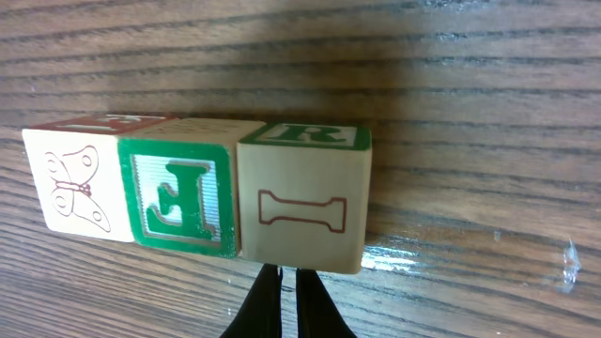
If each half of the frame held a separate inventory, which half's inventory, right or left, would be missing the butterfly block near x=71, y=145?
right

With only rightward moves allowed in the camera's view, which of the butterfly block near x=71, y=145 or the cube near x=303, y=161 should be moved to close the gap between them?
the butterfly block

